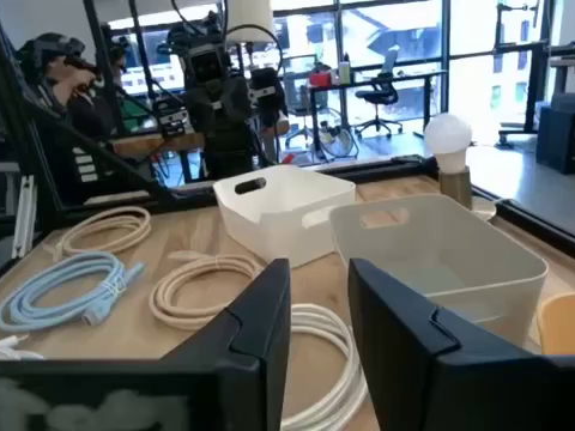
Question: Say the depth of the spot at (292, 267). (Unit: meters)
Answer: 0.486 m

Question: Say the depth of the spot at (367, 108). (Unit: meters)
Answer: 4.200 m

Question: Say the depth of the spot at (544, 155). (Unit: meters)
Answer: 3.399 m

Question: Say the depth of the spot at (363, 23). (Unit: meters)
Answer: 4.065 m

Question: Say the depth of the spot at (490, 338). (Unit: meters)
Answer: 0.066 m

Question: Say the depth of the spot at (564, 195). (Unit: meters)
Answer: 2.810 m

